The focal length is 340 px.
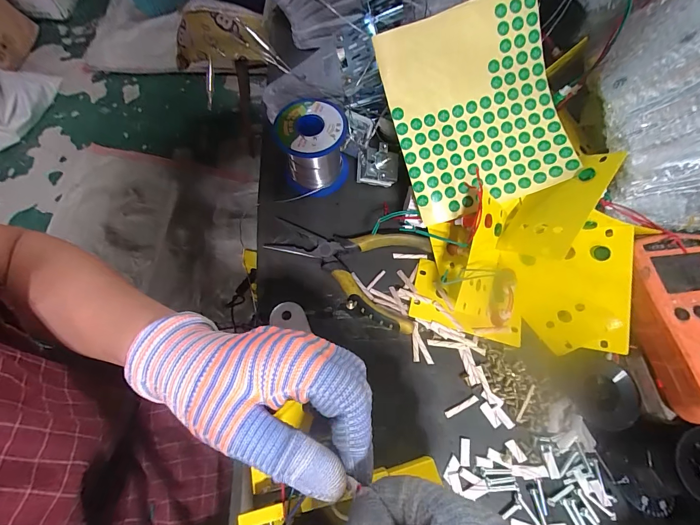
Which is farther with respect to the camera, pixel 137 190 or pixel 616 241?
pixel 137 190

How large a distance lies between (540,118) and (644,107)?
66 millimetres

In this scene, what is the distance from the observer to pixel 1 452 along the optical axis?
0.170 metres

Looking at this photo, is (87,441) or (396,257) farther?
(396,257)

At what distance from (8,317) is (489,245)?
1.137ft

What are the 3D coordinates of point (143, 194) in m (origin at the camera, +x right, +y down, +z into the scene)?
(-0.783, -0.257, 1.290)

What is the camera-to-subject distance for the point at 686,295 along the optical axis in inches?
9.37

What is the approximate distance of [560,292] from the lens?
0.889 feet

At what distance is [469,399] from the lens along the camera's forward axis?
27.0cm

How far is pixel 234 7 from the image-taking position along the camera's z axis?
2.860ft

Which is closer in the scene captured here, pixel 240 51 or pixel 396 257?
pixel 396 257

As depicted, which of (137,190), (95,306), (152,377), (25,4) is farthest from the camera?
(25,4)

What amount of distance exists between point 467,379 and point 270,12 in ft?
1.869

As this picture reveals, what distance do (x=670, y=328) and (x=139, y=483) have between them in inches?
16.32

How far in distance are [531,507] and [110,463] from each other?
329 mm

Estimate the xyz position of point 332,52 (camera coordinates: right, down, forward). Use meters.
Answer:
(-0.018, -0.217, 0.353)

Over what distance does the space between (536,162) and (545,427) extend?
211mm

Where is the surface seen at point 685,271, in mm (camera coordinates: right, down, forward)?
(242, 6, 246)

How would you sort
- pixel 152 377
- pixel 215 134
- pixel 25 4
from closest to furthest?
1. pixel 152 377
2. pixel 215 134
3. pixel 25 4

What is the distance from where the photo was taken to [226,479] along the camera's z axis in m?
0.349

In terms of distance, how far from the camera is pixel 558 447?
0.838 feet

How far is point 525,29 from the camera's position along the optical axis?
0.885ft

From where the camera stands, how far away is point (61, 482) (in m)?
0.182
